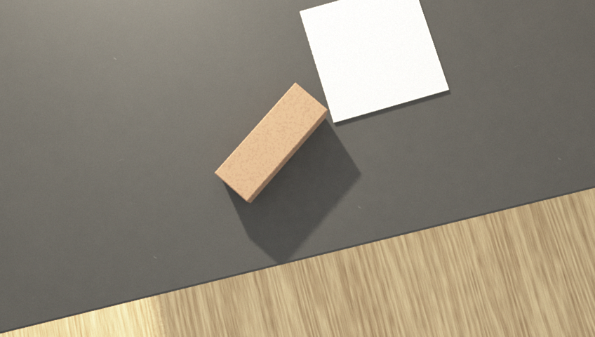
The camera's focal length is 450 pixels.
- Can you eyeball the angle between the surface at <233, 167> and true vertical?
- 90°
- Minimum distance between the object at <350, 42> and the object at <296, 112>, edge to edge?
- 0.6 centimetres
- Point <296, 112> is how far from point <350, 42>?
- 9.2 centimetres
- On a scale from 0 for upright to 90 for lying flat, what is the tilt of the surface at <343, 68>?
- 90°
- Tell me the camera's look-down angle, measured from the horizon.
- 83°
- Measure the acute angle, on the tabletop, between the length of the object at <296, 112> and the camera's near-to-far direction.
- 41°
